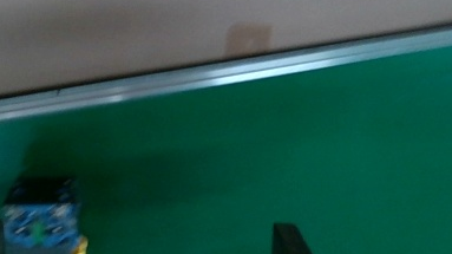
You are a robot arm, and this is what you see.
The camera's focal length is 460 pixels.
<question>What move in the gripper's own frame would carry the fingertips to the button @ 40,253, in inches? Reply in plain English.</question>
<answer>The displacement from the fingertips to the button @ 40,253 in the end-effector frame is 2.2 inches left, 1.7 inches down and 2.6 inches forward.</answer>
